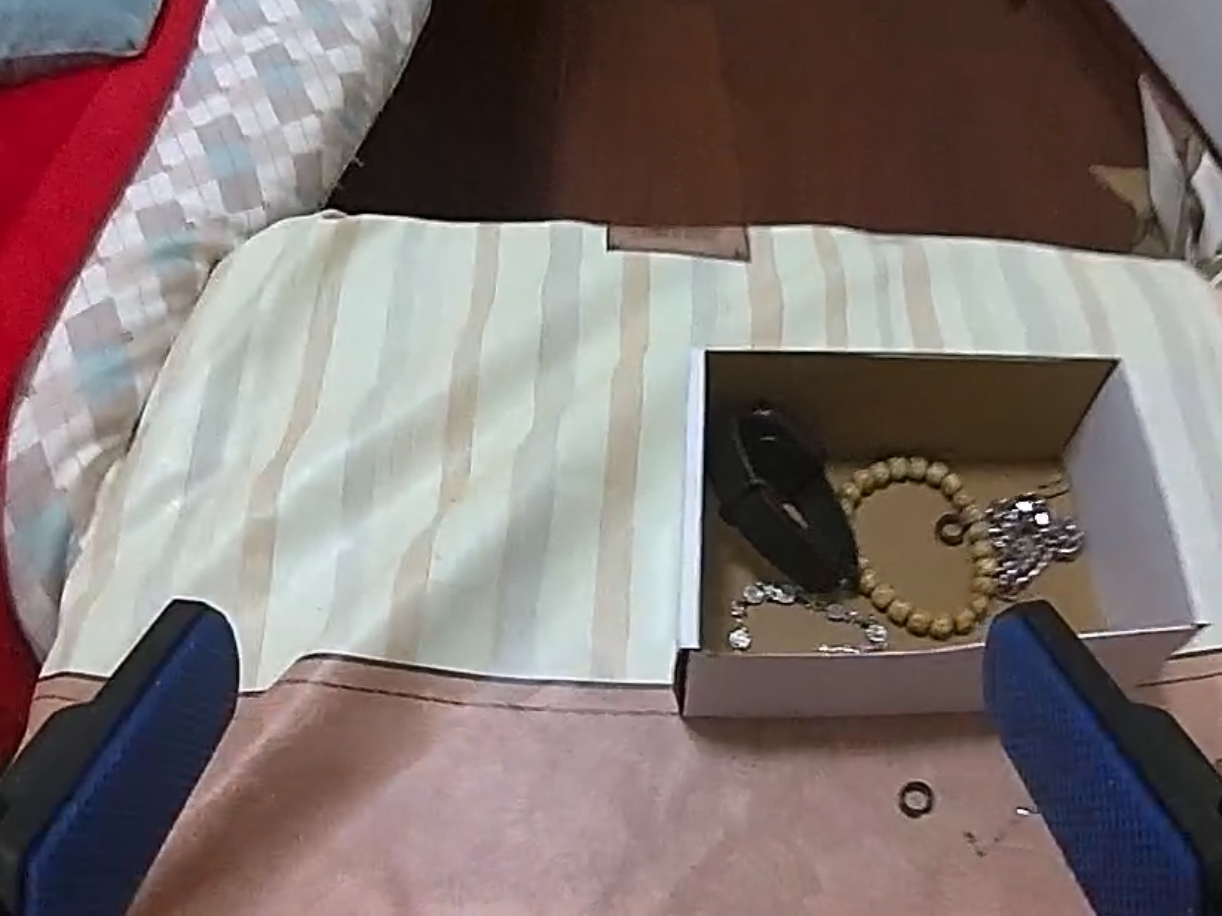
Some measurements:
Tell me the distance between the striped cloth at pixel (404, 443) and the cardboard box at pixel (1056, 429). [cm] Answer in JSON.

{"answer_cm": 28.2}

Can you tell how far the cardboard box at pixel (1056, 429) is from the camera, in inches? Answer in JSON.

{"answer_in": 14.0}

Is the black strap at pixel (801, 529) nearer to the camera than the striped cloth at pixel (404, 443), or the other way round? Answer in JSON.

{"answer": "black strap"}

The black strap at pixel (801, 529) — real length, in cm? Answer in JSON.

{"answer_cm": 7.6}

